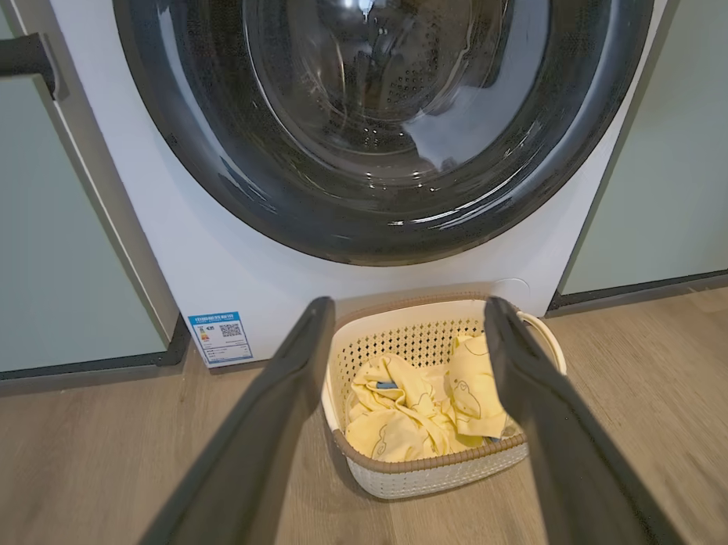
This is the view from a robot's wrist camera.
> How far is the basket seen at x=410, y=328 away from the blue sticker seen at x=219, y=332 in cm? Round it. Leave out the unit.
28
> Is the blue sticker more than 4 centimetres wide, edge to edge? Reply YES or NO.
YES
